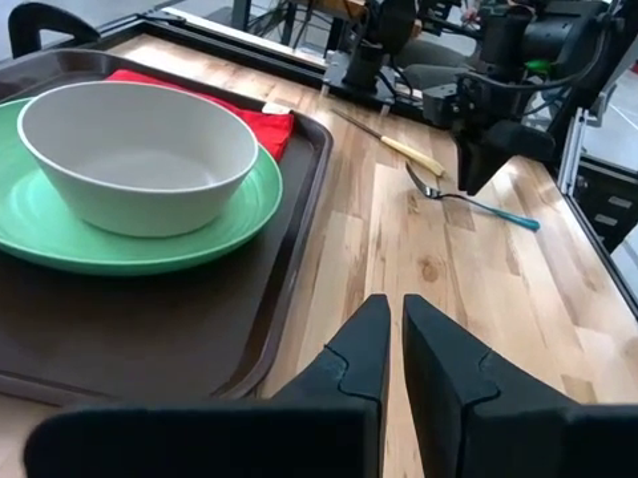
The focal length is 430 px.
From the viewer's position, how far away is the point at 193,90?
0.58 meters

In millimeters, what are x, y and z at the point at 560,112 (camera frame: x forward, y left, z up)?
(710, -419, 221)

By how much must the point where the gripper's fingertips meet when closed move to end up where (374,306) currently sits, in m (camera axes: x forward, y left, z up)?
(-0.009, 0.008, 0.005)

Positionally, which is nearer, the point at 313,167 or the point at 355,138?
the point at 313,167

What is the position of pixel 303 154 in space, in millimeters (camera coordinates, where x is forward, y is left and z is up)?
(543, 18, 105)

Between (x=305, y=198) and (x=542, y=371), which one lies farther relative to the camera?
(x=305, y=198)

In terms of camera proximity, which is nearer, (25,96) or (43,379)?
(43,379)

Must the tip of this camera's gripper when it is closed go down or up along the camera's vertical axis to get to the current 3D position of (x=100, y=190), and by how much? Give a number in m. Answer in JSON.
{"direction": "up", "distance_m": 0.052}

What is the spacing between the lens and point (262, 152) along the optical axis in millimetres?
439

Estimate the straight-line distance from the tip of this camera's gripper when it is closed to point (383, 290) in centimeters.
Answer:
28.4

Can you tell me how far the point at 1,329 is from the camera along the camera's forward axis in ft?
0.91

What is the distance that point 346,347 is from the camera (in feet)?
0.25

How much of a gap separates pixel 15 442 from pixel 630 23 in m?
0.83

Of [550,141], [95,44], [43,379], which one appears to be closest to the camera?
[43,379]

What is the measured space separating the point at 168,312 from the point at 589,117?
0.78 meters

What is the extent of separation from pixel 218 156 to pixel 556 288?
0.38m

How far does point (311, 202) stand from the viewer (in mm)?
436

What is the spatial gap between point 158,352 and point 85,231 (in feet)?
0.40

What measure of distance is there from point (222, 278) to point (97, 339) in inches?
3.81

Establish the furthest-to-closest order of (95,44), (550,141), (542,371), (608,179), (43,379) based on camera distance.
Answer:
(608,179) > (95,44) > (550,141) > (542,371) > (43,379)

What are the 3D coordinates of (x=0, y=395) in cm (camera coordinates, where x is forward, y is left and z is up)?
(25.1, 17.4, -8.6)

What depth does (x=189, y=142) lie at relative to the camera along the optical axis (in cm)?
42.3

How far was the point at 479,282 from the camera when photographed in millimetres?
431

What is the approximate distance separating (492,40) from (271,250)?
33.0 centimetres

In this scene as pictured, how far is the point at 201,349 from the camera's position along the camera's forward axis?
0.970 feet

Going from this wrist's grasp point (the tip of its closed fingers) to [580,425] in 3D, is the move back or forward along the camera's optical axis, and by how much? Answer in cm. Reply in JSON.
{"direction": "back", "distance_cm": 7.5}

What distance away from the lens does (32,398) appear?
0.23 m
